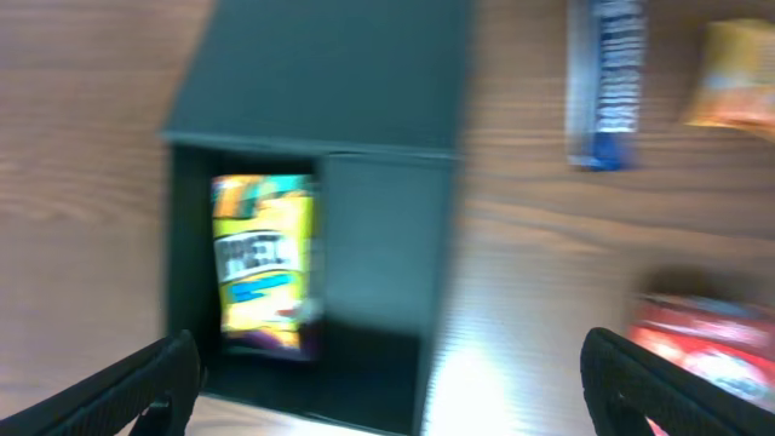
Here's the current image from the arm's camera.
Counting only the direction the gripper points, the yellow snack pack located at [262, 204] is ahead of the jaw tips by 21.1 centimeters.
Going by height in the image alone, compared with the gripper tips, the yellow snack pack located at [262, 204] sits higher.
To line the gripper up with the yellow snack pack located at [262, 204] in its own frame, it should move 9.7 centimeters left and 4.8 centimeters down.
